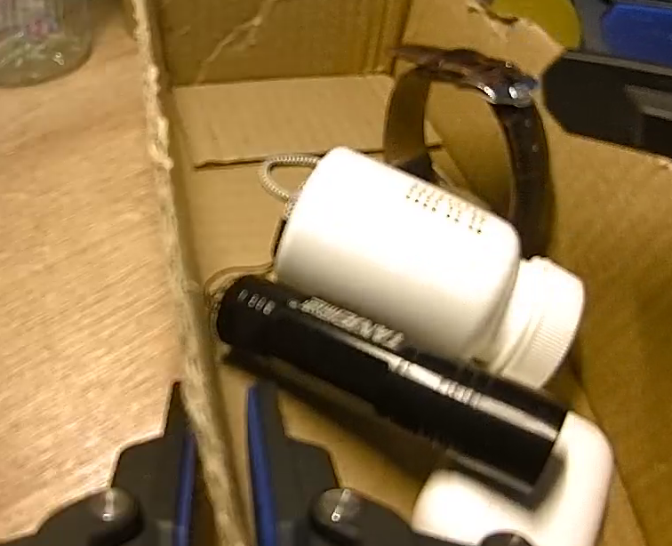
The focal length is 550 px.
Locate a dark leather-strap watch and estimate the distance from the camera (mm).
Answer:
(521, 136), 140 mm

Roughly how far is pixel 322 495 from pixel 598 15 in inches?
20.21

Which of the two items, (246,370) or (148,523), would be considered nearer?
(148,523)

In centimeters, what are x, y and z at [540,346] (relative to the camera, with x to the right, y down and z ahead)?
(5.1, 1.8, 12.8)

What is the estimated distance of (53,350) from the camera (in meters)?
0.133

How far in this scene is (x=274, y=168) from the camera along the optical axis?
19.3 centimetres

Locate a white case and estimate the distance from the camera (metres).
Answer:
[521, 509], 0.109 metres

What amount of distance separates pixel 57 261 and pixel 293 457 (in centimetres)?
10.3

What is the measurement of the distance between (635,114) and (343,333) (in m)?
0.078

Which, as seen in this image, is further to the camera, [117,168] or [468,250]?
[117,168]

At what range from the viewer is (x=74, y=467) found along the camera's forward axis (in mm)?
115

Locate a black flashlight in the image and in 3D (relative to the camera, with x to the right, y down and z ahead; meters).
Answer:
(388, 376), at (0.012, 0.022, 0.116)

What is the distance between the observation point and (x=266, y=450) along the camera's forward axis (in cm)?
9.5

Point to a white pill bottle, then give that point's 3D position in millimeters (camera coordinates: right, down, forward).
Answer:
[405,249], at (17, -5, 128)

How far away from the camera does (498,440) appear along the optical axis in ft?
0.346

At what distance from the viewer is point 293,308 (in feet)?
0.422

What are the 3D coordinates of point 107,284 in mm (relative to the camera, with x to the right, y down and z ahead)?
(-67, 3, 151)

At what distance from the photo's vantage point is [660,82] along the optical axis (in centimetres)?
8.9

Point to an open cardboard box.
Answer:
(157, 108)

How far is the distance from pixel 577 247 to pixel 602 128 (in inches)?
2.47

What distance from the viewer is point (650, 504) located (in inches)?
5.18

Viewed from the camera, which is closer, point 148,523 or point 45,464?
point 148,523
